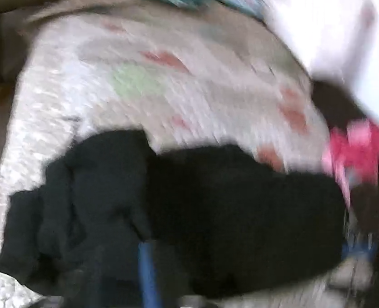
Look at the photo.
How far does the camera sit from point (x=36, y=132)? About 29.7cm from the camera.
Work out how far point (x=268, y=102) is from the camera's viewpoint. Roughly 57.3cm from the viewpoint.
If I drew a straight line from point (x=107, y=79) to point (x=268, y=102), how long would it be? 34.5cm or so.
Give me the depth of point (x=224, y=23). Point (x=224, y=23) sits about 70.7cm away.
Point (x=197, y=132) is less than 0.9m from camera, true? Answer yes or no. yes
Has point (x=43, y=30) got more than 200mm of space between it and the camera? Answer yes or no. yes
